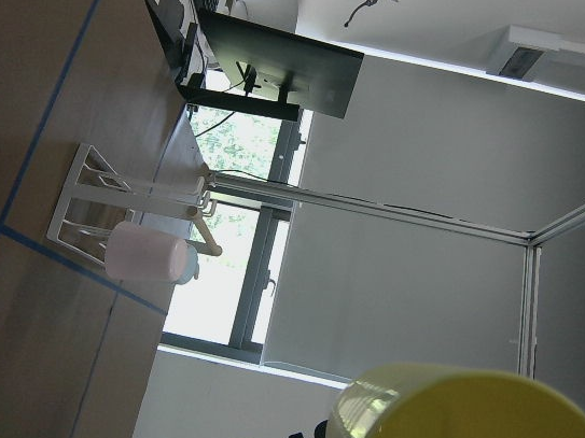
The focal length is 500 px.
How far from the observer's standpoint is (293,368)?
94.76 inches

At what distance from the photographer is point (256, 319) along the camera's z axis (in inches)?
104.41

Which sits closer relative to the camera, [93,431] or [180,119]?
[93,431]

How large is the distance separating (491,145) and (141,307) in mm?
2214

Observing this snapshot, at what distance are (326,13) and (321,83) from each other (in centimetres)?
162.5

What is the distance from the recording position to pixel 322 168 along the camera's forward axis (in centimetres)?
266.3

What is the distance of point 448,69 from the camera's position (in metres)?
2.782

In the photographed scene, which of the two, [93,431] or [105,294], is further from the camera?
[93,431]

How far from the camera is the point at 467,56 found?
2612 mm

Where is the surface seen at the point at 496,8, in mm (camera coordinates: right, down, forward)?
(925, -959, 2241)

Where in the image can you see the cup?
(470, 420)

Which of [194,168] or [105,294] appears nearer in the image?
[105,294]

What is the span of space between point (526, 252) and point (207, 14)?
1021mm

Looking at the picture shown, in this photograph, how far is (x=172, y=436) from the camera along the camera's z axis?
2250mm

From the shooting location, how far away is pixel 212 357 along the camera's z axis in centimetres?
245.6

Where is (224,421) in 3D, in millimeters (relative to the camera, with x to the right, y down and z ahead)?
(-304, 908, 2270)

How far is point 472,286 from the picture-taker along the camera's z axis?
249.2cm

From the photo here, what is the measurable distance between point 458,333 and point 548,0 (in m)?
1.565
